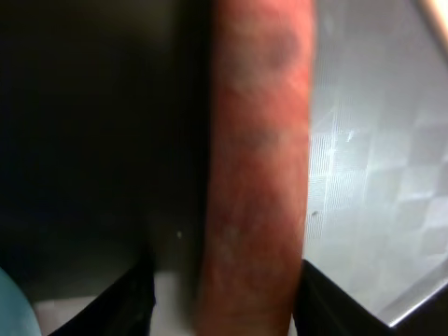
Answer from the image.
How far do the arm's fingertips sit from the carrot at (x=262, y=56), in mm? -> 66 mm
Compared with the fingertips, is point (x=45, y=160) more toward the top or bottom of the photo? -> top
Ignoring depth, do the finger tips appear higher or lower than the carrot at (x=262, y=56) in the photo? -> lower
